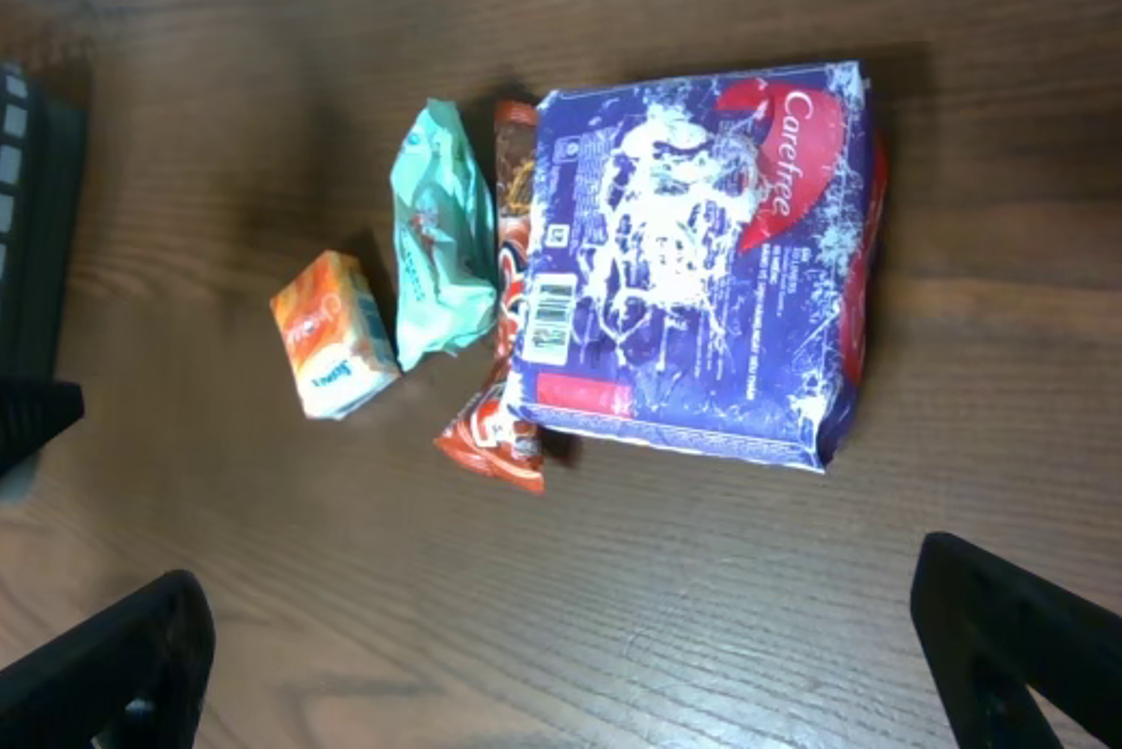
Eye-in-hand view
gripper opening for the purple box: 0.113m
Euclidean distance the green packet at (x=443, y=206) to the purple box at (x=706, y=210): 0.138m
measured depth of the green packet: 0.317m
